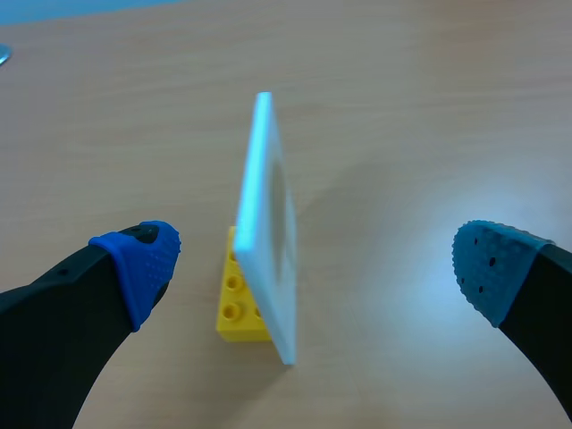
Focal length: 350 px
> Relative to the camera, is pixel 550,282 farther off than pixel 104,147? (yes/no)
no
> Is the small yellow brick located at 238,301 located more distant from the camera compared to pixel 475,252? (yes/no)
yes
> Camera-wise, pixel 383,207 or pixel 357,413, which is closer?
pixel 357,413
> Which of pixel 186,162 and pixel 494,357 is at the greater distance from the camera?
pixel 186,162
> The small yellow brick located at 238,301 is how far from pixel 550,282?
around 5.3 inches
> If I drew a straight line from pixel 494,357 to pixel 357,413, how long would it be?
around 2.9 inches
